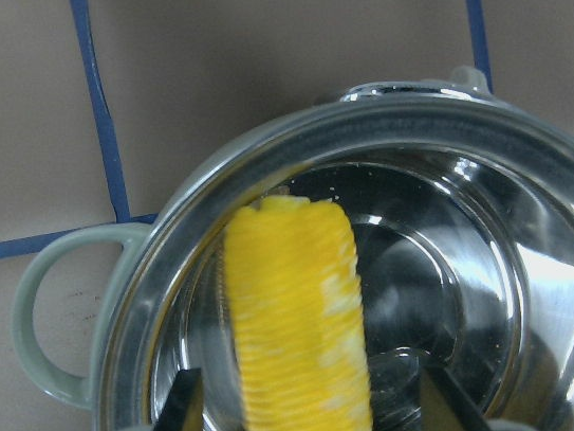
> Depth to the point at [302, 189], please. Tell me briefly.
26.4 cm.
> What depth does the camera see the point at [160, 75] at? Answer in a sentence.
The point at [160, 75] sits about 28.9 cm away.
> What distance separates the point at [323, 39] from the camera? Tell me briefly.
About 30.0 cm from the camera.
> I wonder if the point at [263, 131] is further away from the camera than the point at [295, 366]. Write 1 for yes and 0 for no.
0
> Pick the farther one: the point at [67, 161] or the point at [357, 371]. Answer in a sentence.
The point at [67, 161] is further away.
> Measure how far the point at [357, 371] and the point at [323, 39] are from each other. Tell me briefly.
Straight line: 19.6 cm.
